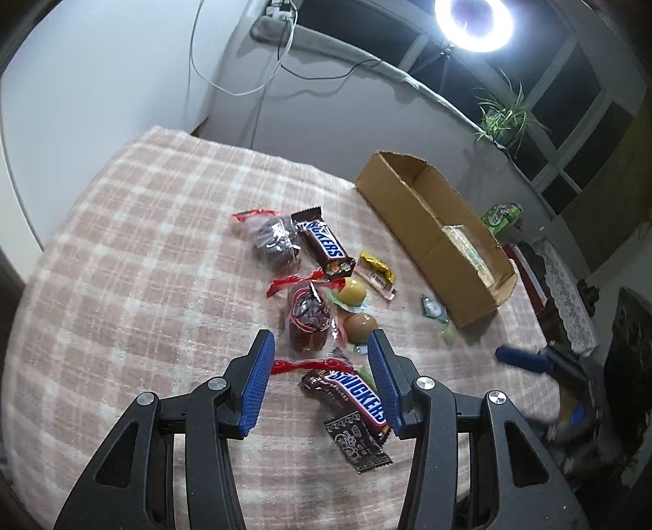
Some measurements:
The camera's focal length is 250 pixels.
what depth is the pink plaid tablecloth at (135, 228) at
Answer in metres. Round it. 0.17 m
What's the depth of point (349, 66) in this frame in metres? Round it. 0.49 m
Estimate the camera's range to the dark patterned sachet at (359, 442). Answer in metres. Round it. 0.13 m
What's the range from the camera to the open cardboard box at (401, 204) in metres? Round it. 0.29 m
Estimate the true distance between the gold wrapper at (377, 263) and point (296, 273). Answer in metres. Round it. 0.09 m
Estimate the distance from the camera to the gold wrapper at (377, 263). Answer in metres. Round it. 0.25 m
